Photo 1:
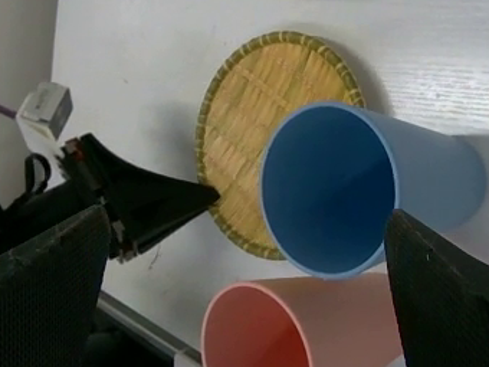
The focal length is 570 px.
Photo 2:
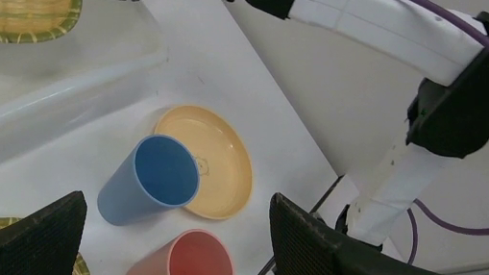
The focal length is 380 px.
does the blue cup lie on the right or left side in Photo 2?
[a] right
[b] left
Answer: [b] left
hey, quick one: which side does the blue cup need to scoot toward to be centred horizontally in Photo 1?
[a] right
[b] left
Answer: [b] left
